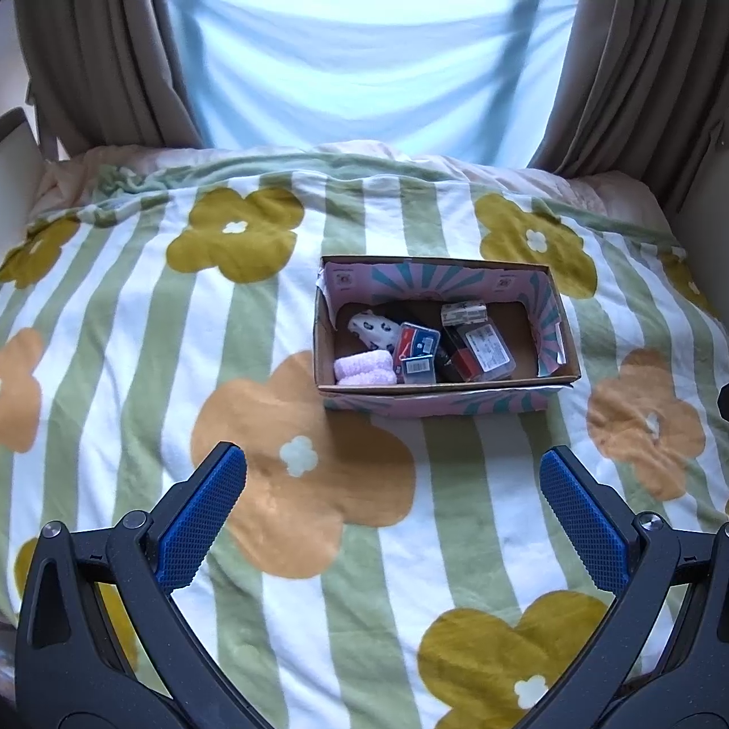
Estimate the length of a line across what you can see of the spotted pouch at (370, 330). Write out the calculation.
Actual size ≈ 7.5 cm
Opposite edges: (348, 322), (397, 341)
Size in the image = √((397 - 348)² + (341 - 322)²) = 53 px
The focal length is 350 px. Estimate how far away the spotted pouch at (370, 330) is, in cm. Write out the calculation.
Distance = focal length · actual size / size in the image = 350 · 7.5 / 53 = 49.5 cm
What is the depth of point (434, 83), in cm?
73.5
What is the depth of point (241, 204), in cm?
64.4
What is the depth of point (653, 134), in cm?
65.6
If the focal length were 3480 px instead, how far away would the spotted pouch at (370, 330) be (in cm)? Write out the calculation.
Distance = focal length · actual size / size in the image = 3480 · 7.5 / 53 = 492.5 cm
